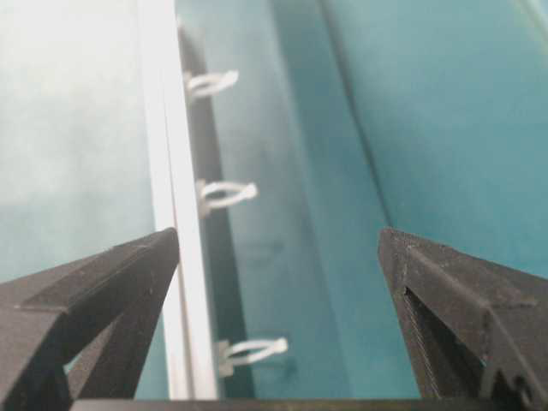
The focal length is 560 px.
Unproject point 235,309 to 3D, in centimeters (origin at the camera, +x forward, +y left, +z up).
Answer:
(43.2, 2.8, -7.4)

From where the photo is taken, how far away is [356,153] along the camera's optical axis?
506 millimetres

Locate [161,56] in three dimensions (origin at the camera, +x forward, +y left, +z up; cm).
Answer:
(47.5, 9.3, 13.4)

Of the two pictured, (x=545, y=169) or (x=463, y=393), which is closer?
(x=463, y=393)

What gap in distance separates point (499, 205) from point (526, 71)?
0.543ft

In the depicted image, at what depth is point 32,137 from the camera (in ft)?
1.700

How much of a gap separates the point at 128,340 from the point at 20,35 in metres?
0.557

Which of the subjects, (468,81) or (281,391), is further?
(468,81)

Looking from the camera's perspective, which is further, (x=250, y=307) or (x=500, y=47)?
(x=500, y=47)

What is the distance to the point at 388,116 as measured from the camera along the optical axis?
0.527 meters

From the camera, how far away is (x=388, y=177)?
1.616ft

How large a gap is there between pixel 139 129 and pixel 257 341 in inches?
9.13

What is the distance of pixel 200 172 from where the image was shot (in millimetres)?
496

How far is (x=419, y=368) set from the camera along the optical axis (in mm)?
126

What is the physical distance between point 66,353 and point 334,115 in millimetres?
460

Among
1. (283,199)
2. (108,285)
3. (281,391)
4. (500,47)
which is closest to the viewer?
(108,285)

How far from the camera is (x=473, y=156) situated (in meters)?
0.503

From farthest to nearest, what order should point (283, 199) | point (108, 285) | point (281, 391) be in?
point (283, 199) > point (281, 391) > point (108, 285)

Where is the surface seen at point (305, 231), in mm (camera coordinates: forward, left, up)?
(466, -29, -15)

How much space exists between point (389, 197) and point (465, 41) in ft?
0.696

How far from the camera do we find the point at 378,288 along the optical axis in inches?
17.29

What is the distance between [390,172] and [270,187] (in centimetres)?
10.8

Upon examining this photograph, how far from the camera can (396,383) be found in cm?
40.1
